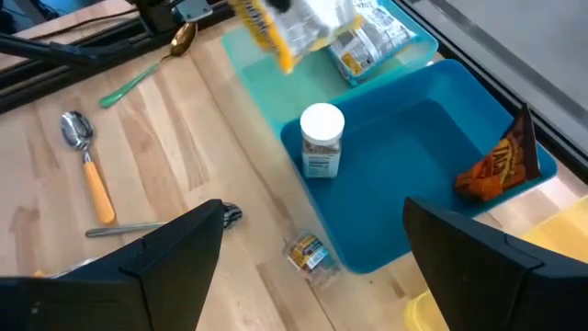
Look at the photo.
[request] In this picture, how far from the camera is pixel (x=564, y=28)? Round it.
[reply] 64 inches
[request] Find the distance between pixel (x=182, y=230) and the camera. Round it.
[reply] 3 inches
[request] Estimate the camera's range to pixel (x=488, y=291). Round it.
[reply] 3 inches
